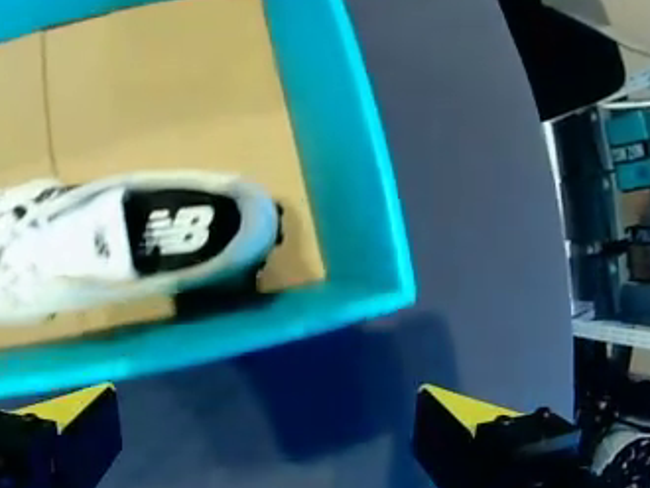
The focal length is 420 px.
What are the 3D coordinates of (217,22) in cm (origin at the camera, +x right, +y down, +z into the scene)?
(-9.2, -20.3, 33.1)

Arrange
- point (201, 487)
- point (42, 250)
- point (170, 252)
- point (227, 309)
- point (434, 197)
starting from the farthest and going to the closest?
point (434, 197), point (201, 487), point (227, 309), point (170, 252), point (42, 250)

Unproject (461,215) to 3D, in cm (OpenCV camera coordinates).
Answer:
(14.0, -2.9, 40.7)

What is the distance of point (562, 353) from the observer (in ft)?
1.498

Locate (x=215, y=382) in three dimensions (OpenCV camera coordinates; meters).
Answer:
(-0.090, 0.118, 0.328)

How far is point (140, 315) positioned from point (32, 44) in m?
0.271

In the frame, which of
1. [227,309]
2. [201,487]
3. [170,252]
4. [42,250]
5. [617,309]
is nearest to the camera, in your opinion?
[42,250]

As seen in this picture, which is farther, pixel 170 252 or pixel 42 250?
pixel 170 252

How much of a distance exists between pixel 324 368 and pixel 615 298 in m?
1.222

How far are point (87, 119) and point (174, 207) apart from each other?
125mm

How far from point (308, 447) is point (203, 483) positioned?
0.102 metres

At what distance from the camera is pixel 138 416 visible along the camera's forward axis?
306mm

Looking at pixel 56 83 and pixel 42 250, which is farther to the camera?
pixel 56 83

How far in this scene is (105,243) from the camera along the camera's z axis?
207 mm

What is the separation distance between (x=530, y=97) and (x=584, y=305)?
3.702 feet

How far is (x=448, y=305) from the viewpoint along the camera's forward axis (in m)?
0.399

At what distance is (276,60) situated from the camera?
0.343m

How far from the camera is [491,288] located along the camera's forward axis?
41.7 centimetres

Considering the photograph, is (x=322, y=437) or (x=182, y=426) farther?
(x=322, y=437)

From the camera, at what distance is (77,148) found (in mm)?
294

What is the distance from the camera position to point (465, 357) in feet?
1.330

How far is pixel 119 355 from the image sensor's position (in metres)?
0.194

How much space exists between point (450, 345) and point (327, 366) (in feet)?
0.429
